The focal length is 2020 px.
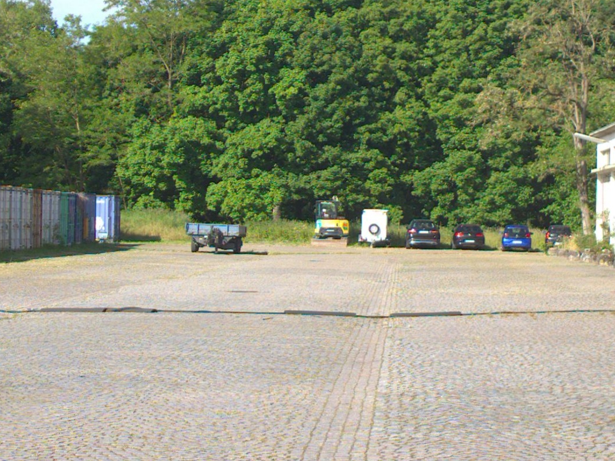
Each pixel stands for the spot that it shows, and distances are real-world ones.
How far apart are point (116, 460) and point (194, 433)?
1766 mm

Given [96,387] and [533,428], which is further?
[96,387]

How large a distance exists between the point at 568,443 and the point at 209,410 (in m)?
3.22

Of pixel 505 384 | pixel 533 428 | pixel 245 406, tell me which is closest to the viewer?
pixel 533 428

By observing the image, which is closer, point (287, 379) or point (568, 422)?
point (568, 422)

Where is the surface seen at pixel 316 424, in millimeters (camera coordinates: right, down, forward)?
(66, 1447, 15113)

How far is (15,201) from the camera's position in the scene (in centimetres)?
7408

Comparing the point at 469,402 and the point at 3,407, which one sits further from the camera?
the point at 469,402

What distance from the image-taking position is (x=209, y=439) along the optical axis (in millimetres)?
13672

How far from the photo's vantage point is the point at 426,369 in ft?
69.7

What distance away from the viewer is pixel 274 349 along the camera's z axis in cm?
2418

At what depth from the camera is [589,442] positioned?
1381cm

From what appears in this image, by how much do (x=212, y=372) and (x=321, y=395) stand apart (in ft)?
7.21

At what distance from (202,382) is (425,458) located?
5800 mm

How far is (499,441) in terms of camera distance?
13996 mm

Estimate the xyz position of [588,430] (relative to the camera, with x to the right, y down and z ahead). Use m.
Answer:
(2.04, 1.44, 14.70)

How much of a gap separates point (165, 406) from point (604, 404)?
3796 mm

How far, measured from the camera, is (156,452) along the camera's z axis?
41.9 feet

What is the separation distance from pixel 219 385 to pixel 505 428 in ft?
13.5

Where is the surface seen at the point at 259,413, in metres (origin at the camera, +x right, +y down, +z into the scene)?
(-0.37, 1.41, 15.60)

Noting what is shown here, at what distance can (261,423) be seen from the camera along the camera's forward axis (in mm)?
14874

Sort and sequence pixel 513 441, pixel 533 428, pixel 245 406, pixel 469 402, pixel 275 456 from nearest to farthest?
pixel 275 456, pixel 513 441, pixel 533 428, pixel 245 406, pixel 469 402

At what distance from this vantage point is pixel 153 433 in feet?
45.6
